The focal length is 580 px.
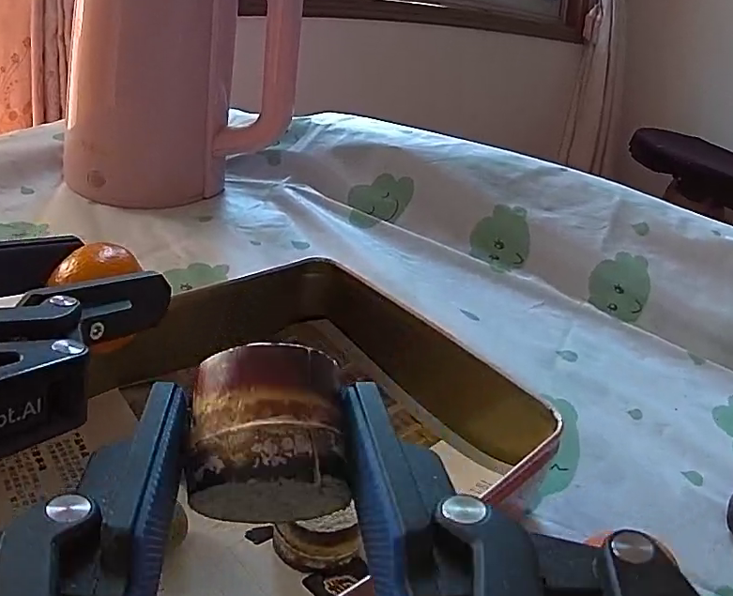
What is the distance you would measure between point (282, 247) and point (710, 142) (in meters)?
2.346

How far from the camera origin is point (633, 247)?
37.2 centimetres

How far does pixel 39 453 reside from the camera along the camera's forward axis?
197mm

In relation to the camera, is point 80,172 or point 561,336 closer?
point 561,336

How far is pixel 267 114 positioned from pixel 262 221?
0.081 meters

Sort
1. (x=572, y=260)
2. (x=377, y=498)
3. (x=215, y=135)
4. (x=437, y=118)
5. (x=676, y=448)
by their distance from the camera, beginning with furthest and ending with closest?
(x=437, y=118), (x=215, y=135), (x=572, y=260), (x=676, y=448), (x=377, y=498)

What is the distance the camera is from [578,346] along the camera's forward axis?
327 millimetres

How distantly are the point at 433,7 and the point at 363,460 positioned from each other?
1.639 m

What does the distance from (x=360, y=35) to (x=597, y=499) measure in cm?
137.9

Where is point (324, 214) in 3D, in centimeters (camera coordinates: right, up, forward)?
(-3.0, 6.1, 41.6)

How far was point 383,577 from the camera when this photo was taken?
7.9 cm

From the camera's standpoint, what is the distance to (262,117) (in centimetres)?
40.9

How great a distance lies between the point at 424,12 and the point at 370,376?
1468mm

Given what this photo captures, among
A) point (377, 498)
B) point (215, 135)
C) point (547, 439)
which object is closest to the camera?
point (377, 498)

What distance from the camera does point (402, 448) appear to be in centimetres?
9.9

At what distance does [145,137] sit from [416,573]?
1.277 ft

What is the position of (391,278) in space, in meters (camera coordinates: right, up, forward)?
(0.016, 0.012, 0.358)

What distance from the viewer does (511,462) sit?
227 mm

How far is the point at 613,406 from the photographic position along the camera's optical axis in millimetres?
281

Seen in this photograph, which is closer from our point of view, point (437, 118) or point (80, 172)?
point (80, 172)

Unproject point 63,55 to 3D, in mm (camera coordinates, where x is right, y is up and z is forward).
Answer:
(-513, 419, 831)

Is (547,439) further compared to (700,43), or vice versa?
(700,43)

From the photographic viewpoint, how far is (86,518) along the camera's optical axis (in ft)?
0.233
